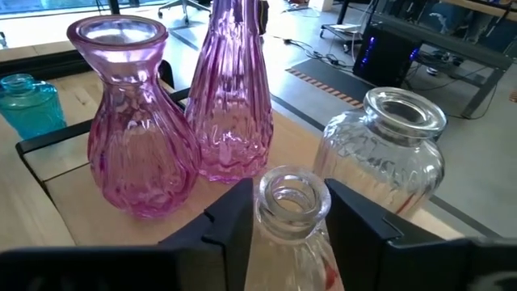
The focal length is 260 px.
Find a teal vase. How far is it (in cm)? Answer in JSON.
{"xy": [31, 110], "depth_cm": 34.8}
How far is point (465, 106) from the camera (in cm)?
253.7
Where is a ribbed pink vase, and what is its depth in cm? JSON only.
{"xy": [144, 153], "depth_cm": 13.4}
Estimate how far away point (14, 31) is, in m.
2.352
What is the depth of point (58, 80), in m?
0.521
